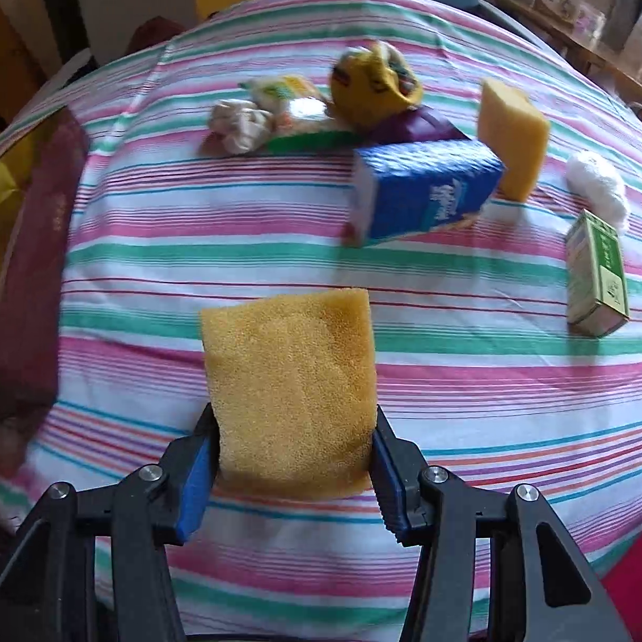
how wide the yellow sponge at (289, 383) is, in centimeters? 5.4 centimeters.
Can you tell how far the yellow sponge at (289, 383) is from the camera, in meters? 0.101 meters.
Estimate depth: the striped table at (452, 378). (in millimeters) 133 millimeters.
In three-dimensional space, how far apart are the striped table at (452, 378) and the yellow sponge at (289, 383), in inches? 3.2 inches.
